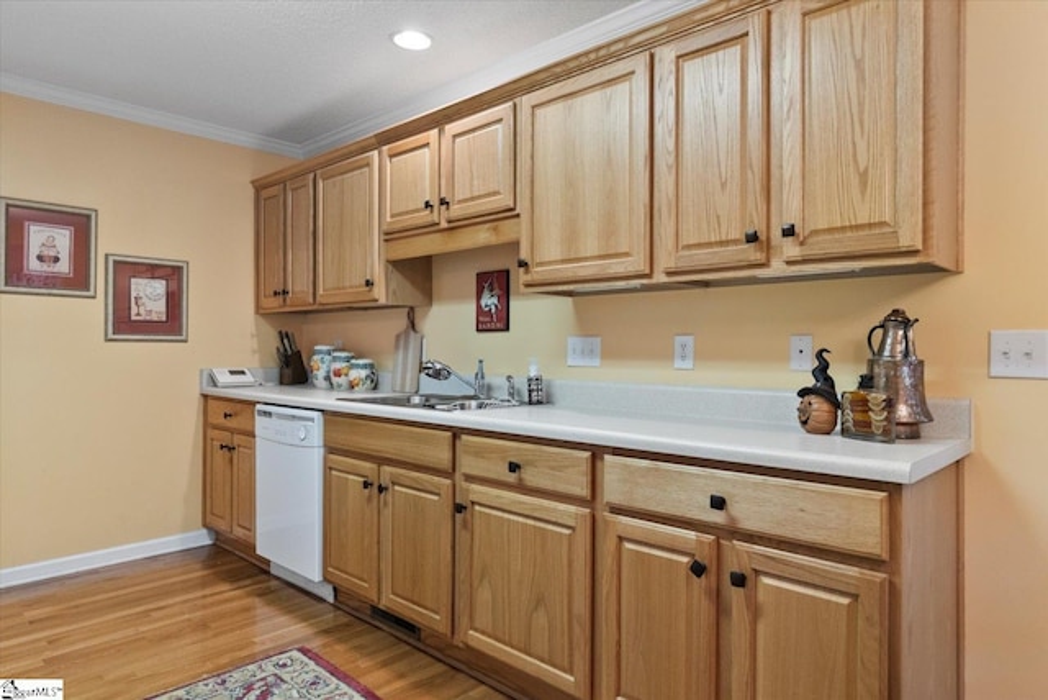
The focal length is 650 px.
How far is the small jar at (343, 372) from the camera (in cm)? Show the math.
Edges: (343, 350), (338, 390)
Real span: about 21.8 cm
Span in the image = sqrt((343 - 338)^2 + (390 - 350)^2) = 40 px
Depth = focal length * real span / span in the image = 650 * 21.8 / 40 = 354.2 cm
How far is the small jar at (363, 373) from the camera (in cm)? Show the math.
Edges: (363, 358), (363, 392)
Real span: about 18.1 cm
Span in the image = 392 - 358 = 34 px
Depth = focal length * real span / span in the image = 650 * 18.1 / 34 = 346.0 cm
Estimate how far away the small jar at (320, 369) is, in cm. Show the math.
Edges: (322, 345), (319, 388)
Real span: about 24.6 cm
Span in the image = sqrt((322 - 319)^2 + (388 - 345)^2) = 43 px
Depth = focal length * real span / span in the image = 650 * 24.6 / 43 = 371.9 cm
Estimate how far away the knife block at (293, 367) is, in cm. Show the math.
Edges: (293, 350), (293, 385)
Real span: about 20.9 cm
Span in the image = 385 - 350 = 35 px
Depth = focal length * real span / span in the image = 650 * 20.9 / 35 = 388.1 cm
